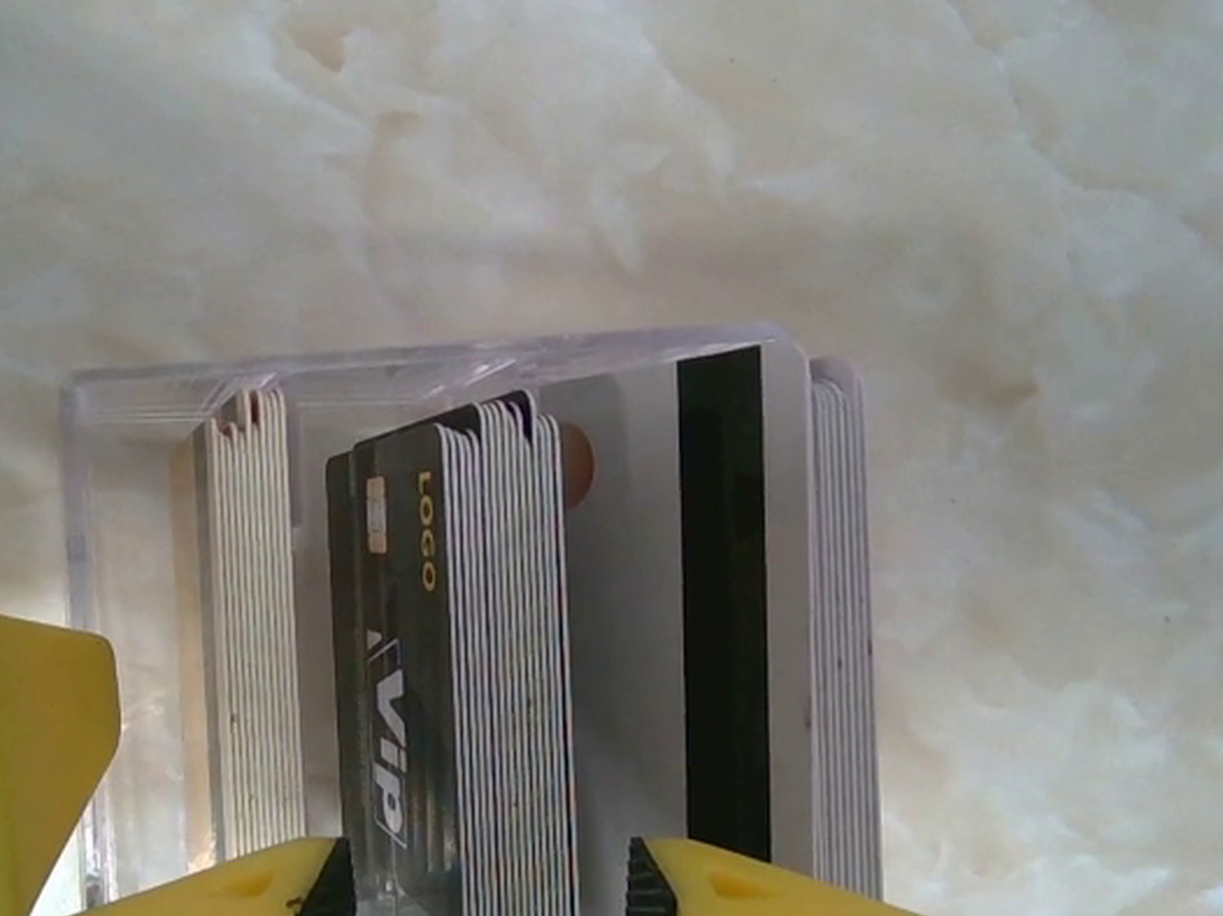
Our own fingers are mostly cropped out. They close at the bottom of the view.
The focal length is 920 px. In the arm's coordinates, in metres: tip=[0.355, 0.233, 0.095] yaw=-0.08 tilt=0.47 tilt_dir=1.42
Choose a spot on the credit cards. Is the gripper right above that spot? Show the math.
Credit cards: pixel (466, 668)
Going straight down, the gripper lands at: (488, 835)
Error right in the image ≈ -0.003 m
Error up in the image ≈ 0.020 m
Image right, in the arm's axes = (cos(yaw), sin(yaw)) = (cos(-0.08), sin(-0.08)) = (0.997, -0.080)
Image up, in the arm's axes = (-sin(yaw), cos(yaw)) = (0.080, 0.997)
Move = error right × image right + error up × image up = -0.003 × (0.997, -0.080) + 0.020 × (0.080, 0.997) = (-0.001, 0.020) m
Target = tip + move = (0.355, 0.233) + (-0.001, 0.020) = (0.354, 0.253) m
Distance to move = √((-0.001)² + 0.020²) = 0.02002 m
Lined up (within 0.02 m)? 0.02002 ≥ 0.02, so no
